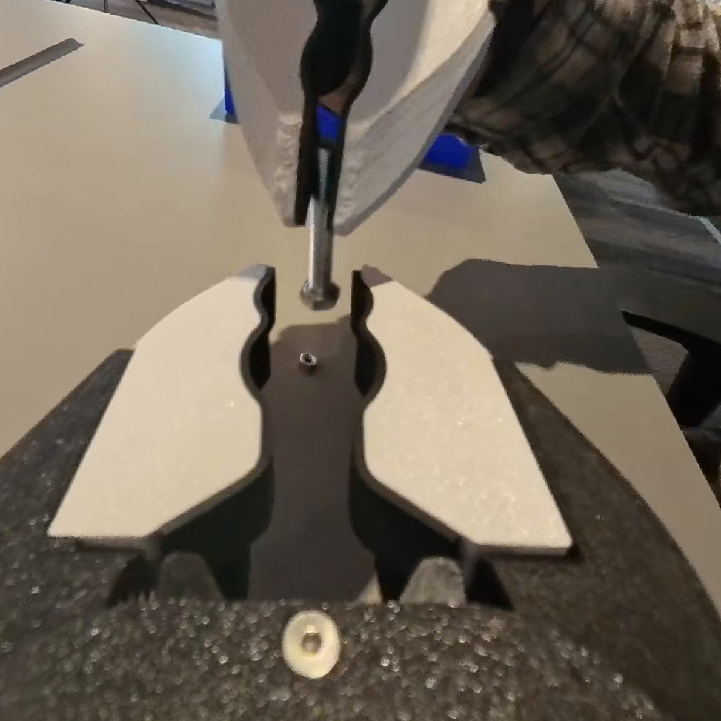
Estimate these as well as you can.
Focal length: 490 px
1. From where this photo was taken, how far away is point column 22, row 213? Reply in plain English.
The camera depth at point column 22, row 213 is 12.1 inches.
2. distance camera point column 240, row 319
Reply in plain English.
From where the picture was taken, point column 240, row 319 is about 4.0 inches away.
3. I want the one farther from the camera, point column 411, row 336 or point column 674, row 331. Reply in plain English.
As for point column 411, row 336 and point column 674, row 331, the farther away is point column 674, row 331.
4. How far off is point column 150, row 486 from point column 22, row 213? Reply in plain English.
Measured in 3D, the distance from point column 22, row 213 to point column 150, row 486 is 13.3 inches.
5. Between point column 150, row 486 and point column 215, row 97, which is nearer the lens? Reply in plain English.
Of point column 215, row 97 and point column 150, row 486, nearest the camera position is point column 150, row 486.
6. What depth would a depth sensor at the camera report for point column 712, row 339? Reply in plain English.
Relative to the camera, point column 712, row 339 sits at a depth of 19.3 inches.
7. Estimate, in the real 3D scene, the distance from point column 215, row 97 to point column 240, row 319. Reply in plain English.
Point column 215, row 97 and point column 240, row 319 sit about 20.4 inches from each other.
